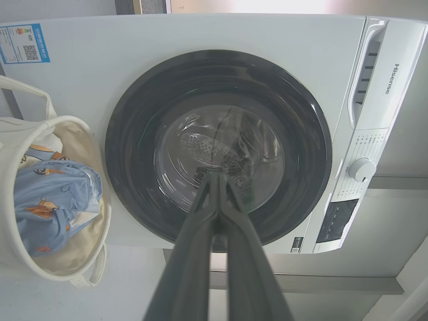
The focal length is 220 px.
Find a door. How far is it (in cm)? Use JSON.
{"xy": [294, 111], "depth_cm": 42.5}
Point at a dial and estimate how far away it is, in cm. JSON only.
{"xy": [361, 169], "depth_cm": 49.0}
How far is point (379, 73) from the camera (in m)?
0.401
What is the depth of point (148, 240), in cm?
66.3
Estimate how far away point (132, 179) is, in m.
0.499
